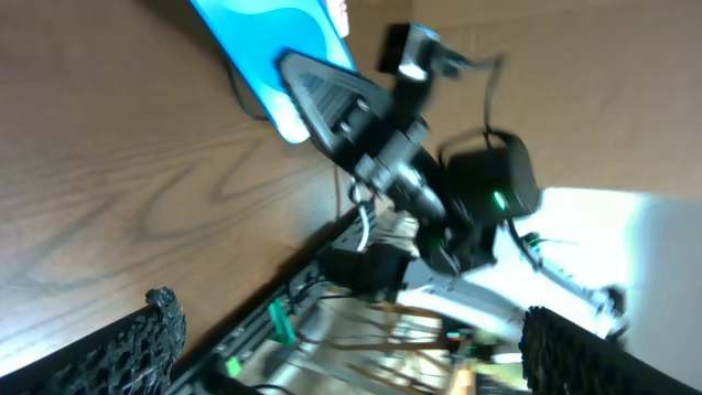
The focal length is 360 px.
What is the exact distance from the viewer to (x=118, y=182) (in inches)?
13.17

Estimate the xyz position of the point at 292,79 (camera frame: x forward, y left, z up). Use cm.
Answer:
(24.4, 4.0, 8.0)

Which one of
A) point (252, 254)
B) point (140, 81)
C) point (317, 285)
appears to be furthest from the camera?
point (317, 285)

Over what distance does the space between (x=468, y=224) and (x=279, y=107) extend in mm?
188

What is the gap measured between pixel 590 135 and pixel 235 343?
850mm

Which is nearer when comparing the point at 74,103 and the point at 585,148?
the point at 74,103

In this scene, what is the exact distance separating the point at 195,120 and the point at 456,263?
0.319 m

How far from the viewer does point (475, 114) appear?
3.071 ft

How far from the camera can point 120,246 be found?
0.340 meters

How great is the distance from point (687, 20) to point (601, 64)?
0.458ft

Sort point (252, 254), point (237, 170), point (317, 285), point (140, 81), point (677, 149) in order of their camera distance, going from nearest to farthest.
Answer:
point (140, 81) < point (237, 170) < point (252, 254) < point (317, 285) < point (677, 149)

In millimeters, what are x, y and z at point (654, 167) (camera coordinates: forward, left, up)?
(772, -666, 67)

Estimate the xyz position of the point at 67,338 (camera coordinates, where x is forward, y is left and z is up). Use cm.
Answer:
(30.8, 24.4, -12.1)

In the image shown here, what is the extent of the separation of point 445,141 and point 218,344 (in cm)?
79.3

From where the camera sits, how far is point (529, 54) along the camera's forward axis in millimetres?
813

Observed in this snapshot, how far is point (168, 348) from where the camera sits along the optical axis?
0.093 metres

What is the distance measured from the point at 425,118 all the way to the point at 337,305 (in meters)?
0.629

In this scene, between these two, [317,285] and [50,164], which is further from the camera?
[317,285]

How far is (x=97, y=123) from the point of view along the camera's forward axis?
316 mm

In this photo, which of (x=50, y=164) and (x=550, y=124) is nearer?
(x=50, y=164)

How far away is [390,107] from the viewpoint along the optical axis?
271mm

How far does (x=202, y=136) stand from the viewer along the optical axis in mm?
410

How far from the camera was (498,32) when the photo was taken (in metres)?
0.830
